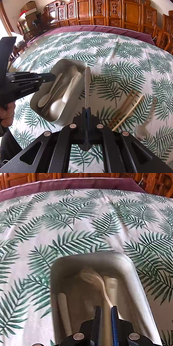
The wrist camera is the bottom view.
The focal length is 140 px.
Q1. Relative to the camera, is pixel (105, 298) farther off than pixel (101, 225)?
1. No
2. Yes
A1. 1.

Q2. Estimate how far from the lens the grey rectangular tray at (134, 278) is.
1. 7.4 inches
2. 11.6 inches
A2. 1.

Q3. Roughly how far is pixel (50, 199) from the grey rectangular tray at (134, 278) in the actual scene?
1. 16.0 inches
2. 27.4 inches
A3. 1.

Q4. i need the depth for pixel (105, 341)
1. 2.2 inches
2. 6.4 inches
3. 11.0 inches
4. 3.8 inches
A4. 2.

